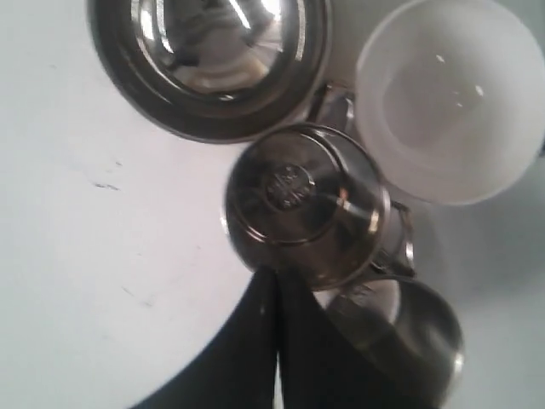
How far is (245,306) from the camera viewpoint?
0.303 ft

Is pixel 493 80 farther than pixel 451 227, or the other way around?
pixel 451 227

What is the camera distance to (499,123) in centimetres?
26.7

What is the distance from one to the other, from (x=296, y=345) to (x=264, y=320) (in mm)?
11

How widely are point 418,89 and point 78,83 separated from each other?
0.22 metres

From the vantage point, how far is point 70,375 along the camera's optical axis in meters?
0.28

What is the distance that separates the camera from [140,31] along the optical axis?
221 millimetres

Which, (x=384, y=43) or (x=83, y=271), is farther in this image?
(x=83, y=271)

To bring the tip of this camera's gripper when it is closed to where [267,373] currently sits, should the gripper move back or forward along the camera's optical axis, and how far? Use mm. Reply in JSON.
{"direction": "back", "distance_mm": 50}

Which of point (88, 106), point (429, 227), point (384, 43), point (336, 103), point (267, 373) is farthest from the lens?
point (429, 227)

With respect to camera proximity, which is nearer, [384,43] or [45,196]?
[384,43]

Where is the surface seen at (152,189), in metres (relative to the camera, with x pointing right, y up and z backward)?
(-0.079, -0.003, -0.278)

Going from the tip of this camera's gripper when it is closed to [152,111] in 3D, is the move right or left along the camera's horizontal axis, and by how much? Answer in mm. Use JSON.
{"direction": "left", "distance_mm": 62}

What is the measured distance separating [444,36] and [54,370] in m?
0.34

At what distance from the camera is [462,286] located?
0.30 metres

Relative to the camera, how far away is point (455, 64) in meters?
0.29

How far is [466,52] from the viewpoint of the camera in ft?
0.92

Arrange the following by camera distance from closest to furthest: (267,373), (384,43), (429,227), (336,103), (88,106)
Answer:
1. (267,373)
2. (336,103)
3. (384,43)
4. (88,106)
5. (429,227)

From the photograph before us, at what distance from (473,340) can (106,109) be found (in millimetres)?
298

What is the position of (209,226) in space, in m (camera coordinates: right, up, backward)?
(-0.041, -0.027, -0.283)

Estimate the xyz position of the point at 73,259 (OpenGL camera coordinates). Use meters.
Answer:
(-0.130, -0.048, -0.278)

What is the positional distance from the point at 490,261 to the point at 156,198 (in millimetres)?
238

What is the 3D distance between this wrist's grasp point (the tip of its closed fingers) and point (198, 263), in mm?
174

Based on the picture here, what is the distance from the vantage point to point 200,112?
0.22 meters

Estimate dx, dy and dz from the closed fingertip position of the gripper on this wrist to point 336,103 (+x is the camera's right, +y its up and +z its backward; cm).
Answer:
(3.2, 7.4, -9.5)

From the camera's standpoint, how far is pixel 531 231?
0.30 m

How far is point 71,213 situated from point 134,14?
0.13 metres
